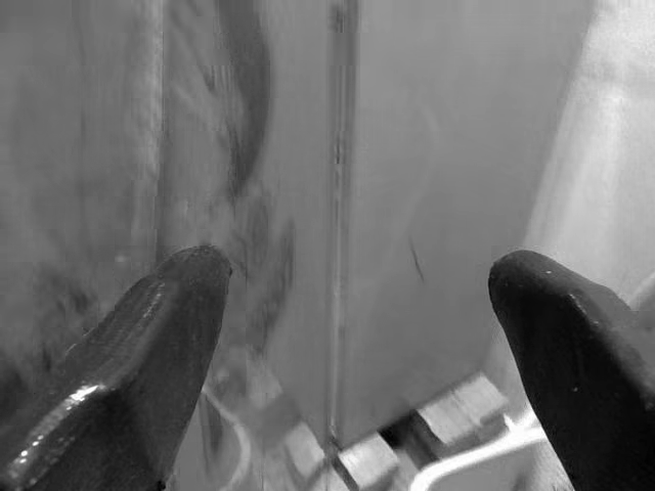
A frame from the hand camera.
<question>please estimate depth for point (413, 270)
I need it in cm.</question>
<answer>59.1</answer>
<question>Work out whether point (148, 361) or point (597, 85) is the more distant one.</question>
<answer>point (597, 85)</answer>
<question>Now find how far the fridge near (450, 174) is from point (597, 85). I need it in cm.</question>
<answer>29.0</answer>
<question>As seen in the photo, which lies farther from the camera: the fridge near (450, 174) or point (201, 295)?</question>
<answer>fridge near (450, 174)</answer>
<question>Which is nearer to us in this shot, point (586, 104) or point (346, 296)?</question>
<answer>point (346, 296)</answer>
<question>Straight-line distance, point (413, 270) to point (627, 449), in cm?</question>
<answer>53.6</answer>
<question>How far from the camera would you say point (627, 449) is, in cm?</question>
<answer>6.0</answer>
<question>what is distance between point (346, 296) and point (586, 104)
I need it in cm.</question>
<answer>47.1</answer>
